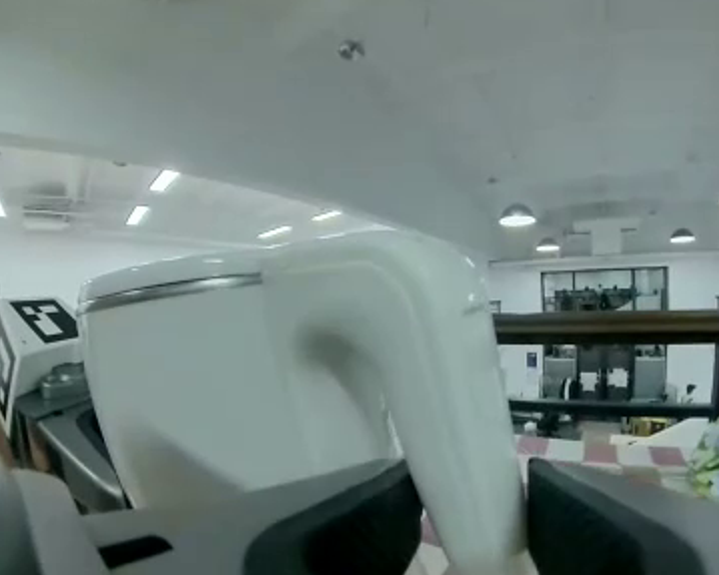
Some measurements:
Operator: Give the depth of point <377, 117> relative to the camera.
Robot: 138.1 in
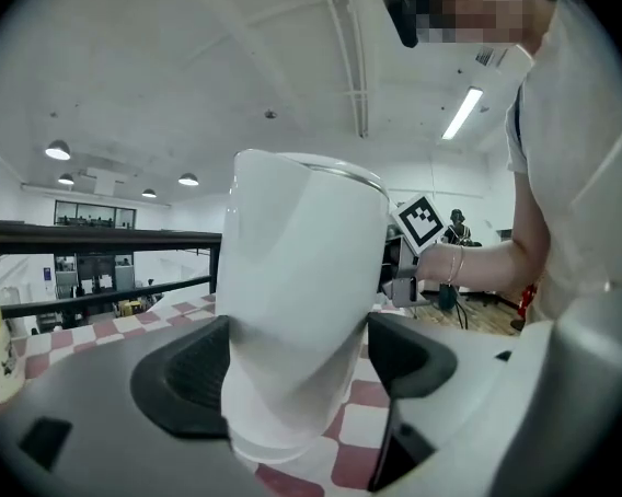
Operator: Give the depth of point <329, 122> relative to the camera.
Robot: 118.5 in
